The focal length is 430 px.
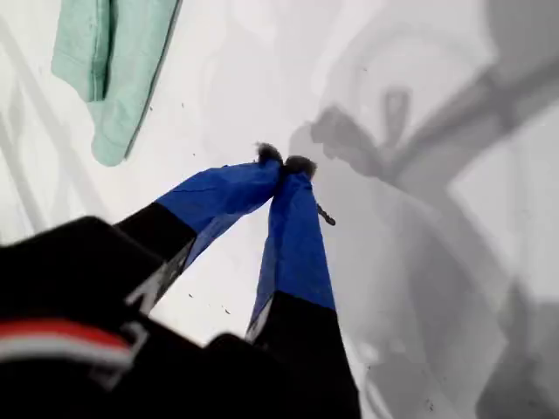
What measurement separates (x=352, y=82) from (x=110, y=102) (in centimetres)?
16.8

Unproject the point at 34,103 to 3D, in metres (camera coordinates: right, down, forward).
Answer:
(-0.207, -0.091, 0.369)

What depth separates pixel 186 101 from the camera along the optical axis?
20.9 centimetres

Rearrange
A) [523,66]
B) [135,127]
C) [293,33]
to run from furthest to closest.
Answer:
1. [135,127]
2. [293,33]
3. [523,66]

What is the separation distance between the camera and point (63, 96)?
0.32 metres

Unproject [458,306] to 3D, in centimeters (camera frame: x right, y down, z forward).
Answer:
(5.9, 3.1, 13.9)

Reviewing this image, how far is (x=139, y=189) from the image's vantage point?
10.59 inches

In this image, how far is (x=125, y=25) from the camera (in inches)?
8.51

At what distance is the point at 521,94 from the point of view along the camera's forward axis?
0.362 feet

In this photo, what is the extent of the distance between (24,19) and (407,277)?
1.158ft

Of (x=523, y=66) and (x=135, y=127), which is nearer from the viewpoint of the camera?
(x=523, y=66)

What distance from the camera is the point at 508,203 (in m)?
0.12

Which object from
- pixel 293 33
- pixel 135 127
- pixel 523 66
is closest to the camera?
pixel 523 66

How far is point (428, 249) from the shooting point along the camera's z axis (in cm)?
14.1

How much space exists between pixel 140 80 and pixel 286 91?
0.10 m

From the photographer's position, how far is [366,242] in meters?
0.16

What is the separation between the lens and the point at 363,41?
13.5cm

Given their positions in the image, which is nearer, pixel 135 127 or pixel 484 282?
pixel 484 282

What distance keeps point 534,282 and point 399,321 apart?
4.9 centimetres

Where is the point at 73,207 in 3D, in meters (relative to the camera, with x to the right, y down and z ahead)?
(-0.171, -0.002, 0.363)

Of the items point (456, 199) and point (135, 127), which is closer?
point (456, 199)

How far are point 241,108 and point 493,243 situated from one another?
11.0 centimetres

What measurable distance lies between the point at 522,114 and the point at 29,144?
0.42 meters
